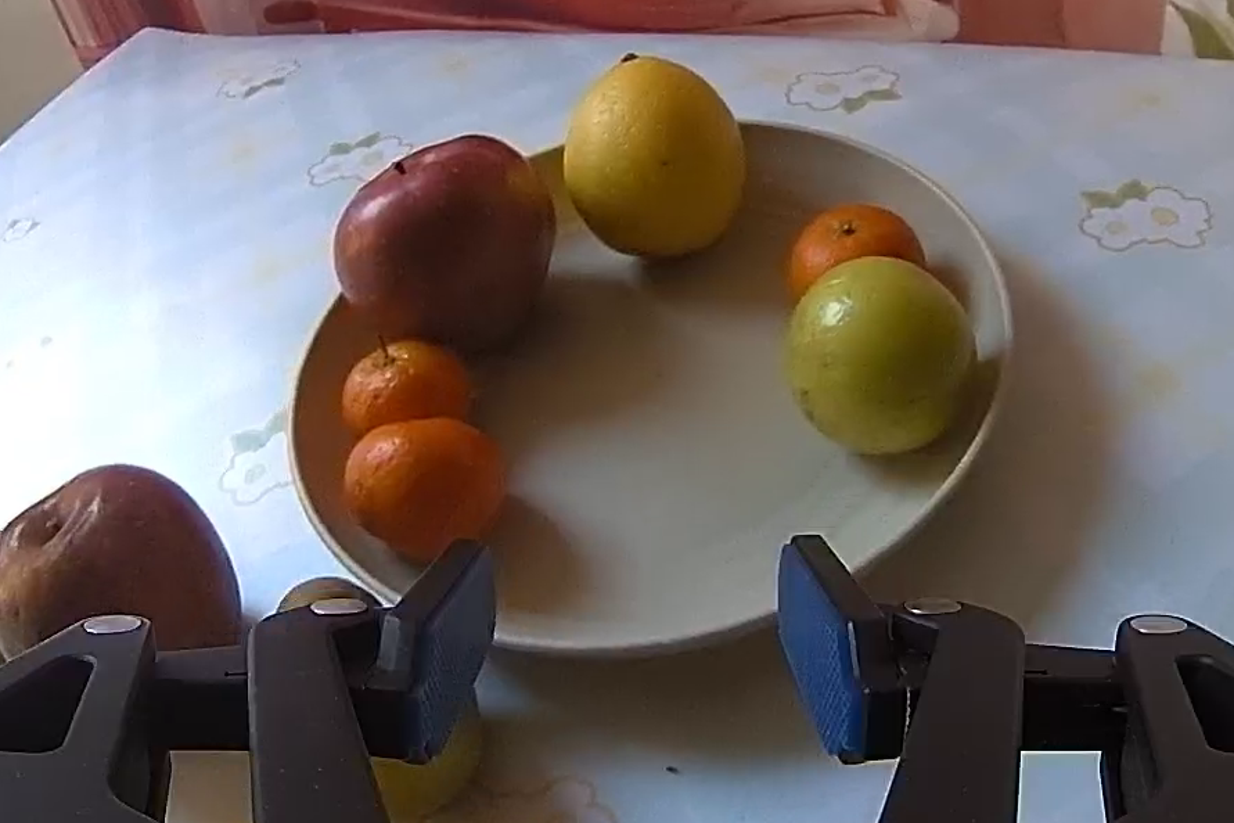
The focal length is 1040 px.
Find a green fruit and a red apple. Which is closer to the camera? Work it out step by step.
Green fruit: at (880, 352), depth ≈ 22.6 cm
Red apple: at (442, 245), depth ≈ 27.4 cm
Depths: 22.6 < 27.4
Closer to the camera: green fruit
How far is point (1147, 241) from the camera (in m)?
0.298
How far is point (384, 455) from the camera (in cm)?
23.9
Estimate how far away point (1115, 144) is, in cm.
33.8
